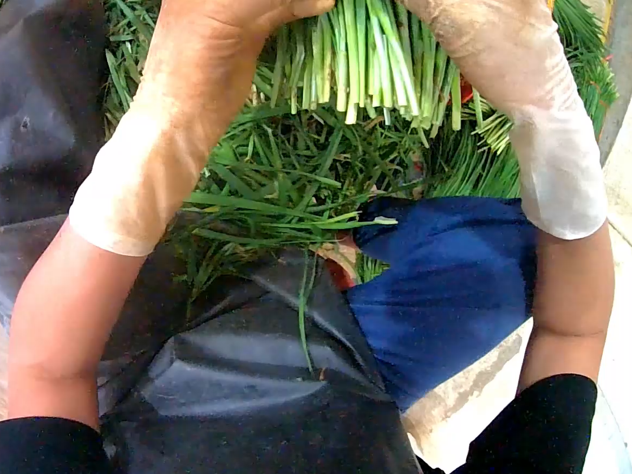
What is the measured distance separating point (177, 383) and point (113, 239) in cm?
15.0

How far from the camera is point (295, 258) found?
1.319 feet

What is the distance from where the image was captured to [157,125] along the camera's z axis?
0.455ft

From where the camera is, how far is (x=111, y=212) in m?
0.153

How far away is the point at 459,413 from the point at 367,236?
102.9 cm

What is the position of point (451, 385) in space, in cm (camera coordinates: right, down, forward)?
(57.2, 59.8, 118.2)

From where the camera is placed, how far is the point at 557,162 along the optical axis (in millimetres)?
127

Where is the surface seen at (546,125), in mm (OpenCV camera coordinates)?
(106, -47, 117)

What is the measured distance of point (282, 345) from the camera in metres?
0.302

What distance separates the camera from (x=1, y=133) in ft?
0.488

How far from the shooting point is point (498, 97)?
120 millimetres

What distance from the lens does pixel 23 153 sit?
16.3 cm

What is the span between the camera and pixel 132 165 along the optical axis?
145 mm

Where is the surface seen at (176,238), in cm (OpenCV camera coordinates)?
(-13.9, 0.2, 31.1)
